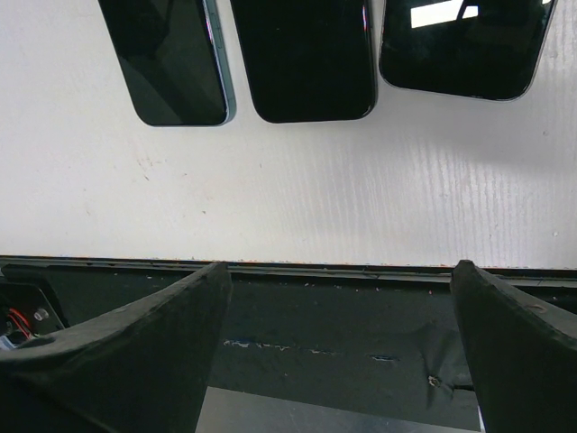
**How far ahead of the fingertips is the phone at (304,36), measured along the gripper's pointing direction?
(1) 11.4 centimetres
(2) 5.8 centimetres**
1

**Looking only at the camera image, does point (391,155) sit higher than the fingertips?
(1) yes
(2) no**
1

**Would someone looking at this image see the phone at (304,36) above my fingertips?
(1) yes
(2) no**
1

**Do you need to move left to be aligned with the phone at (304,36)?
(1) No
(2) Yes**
2

